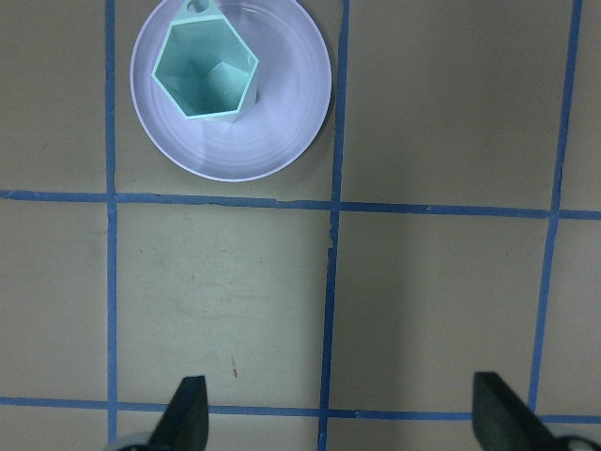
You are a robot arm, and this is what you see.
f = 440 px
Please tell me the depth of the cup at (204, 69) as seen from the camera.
17.4 in.
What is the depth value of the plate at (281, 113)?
18.0 in.
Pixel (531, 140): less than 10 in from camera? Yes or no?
No.
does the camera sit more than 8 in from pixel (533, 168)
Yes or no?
Yes.
